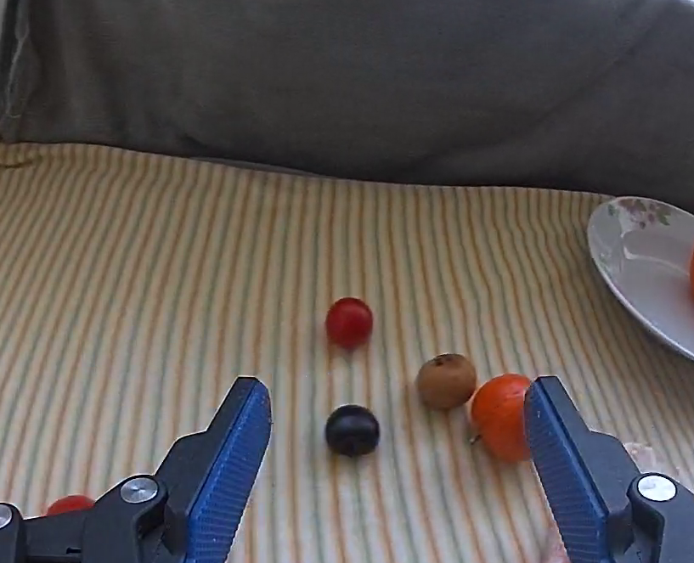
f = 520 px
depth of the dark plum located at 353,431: 0.216 m
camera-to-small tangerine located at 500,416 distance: 0.213 m
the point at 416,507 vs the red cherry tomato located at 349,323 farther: the red cherry tomato located at 349,323
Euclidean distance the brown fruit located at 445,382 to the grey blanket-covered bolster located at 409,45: 0.198 m
